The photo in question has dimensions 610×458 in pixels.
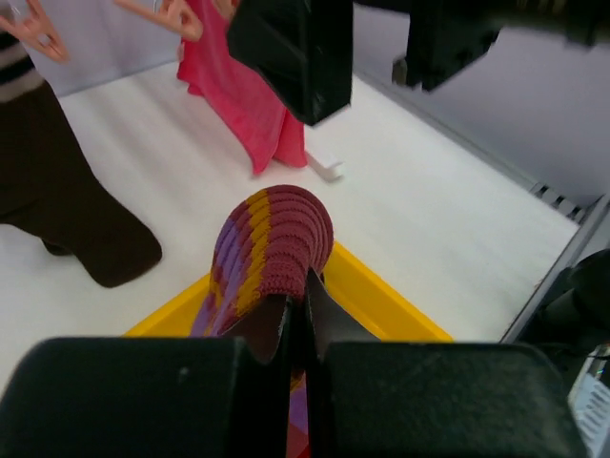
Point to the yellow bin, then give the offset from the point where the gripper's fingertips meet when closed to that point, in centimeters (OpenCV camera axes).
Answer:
[381,296], offset (8.2, 5.0, 24.1)

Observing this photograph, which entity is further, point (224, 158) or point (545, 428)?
point (224, 158)

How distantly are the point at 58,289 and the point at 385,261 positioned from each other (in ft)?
1.246

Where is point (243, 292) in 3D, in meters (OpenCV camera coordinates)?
(-0.019, 0.019, 0.117)

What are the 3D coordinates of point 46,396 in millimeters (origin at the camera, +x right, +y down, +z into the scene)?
(-22, 14, 31)

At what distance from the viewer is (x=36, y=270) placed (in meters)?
0.410

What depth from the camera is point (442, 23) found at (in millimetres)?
118

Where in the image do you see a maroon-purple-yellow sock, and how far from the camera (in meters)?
(272, 243), 0.131 meters

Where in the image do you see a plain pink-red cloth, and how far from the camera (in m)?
[243,95], 0.566 m

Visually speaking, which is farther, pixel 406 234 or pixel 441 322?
pixel 406 234

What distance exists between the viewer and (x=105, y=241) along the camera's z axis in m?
0.403

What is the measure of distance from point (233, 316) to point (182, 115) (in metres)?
0.561

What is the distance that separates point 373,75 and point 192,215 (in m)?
0.522

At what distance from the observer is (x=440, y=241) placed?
515 millimetres

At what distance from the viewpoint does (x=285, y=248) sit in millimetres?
128

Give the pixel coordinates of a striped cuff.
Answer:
(16,71)

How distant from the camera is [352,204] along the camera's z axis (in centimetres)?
53.3

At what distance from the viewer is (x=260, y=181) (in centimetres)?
53.6

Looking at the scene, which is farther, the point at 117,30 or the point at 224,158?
the point at 117,30

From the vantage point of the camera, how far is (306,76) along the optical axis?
0.124 m

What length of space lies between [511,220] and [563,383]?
9.42 inches
